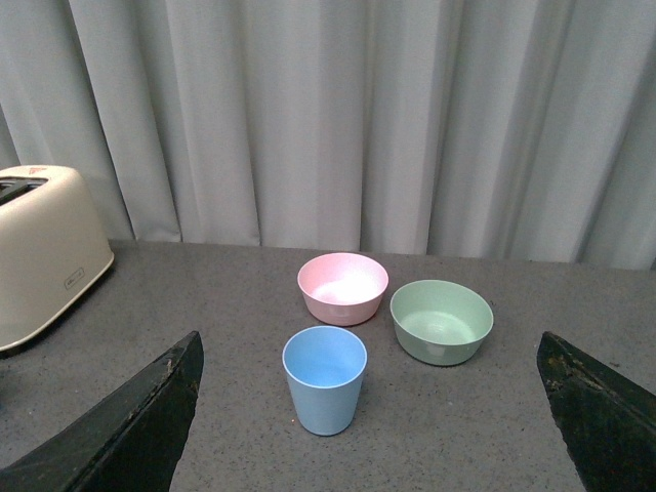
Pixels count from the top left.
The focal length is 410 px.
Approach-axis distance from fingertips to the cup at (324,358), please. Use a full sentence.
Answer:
The axial distance from the jaws to the cup at (324,358) is 9in.
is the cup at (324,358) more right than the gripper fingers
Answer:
no
